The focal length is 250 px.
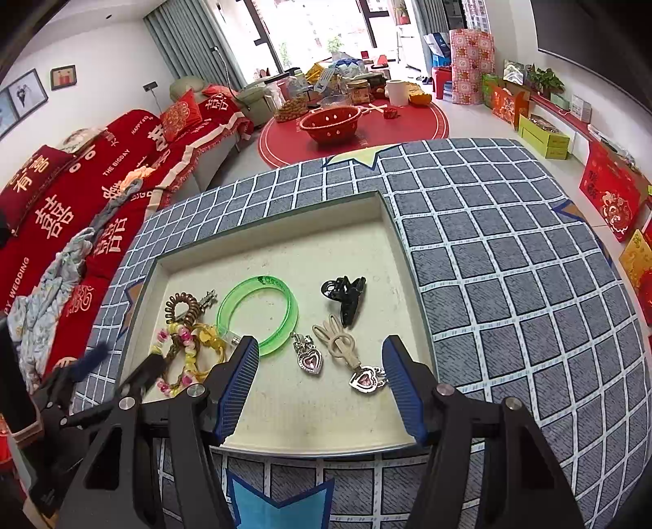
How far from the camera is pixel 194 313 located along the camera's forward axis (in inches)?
8.65

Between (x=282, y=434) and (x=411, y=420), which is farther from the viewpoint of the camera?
(x=282, y=434)

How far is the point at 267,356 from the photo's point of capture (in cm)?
19.2

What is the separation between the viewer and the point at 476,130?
1.284m

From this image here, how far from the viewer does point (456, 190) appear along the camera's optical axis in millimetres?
241

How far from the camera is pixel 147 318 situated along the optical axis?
24.8 cm

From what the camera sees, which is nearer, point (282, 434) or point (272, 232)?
point (282, 434)

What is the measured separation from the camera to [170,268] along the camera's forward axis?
292 mm

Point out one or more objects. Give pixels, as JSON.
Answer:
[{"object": "beige hair tie", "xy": [340, 339]}, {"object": "green bangle", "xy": [256, 313]}]

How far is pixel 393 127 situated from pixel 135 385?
784 millimetres

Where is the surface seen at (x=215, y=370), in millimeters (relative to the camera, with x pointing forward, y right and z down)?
(86, -40, 36)

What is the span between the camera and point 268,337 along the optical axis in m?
0.184

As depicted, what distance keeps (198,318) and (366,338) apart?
0.556ft

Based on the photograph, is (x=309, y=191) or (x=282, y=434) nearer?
(x=282, y=434)

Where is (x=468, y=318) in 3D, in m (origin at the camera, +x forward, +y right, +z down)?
(0.163, 0.111, 0.030)

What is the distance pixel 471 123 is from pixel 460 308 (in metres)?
1.977

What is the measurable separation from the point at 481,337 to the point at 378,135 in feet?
2.060

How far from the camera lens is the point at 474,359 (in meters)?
0.144
